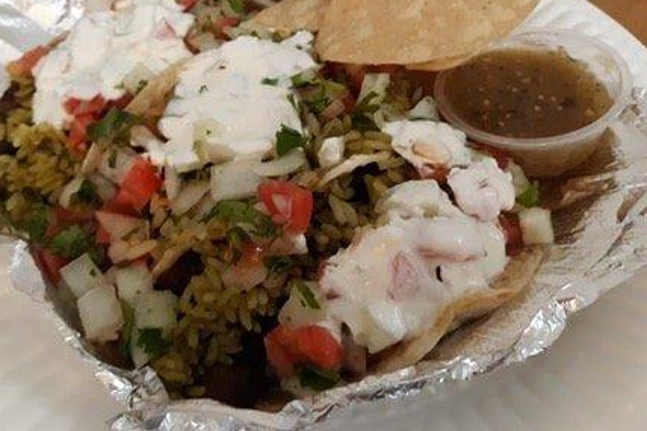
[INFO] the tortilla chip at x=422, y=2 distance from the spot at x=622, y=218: 0.095 m
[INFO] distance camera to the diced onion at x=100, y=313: 0.393 m
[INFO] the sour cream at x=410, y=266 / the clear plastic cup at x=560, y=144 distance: 0.080 m
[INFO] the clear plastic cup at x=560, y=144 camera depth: 0.429 m
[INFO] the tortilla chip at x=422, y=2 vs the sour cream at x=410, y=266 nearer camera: the sour cream
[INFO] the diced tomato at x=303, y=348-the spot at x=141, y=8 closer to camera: the diced tomato at x=303, y=348
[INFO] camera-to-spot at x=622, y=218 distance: 0.408 m
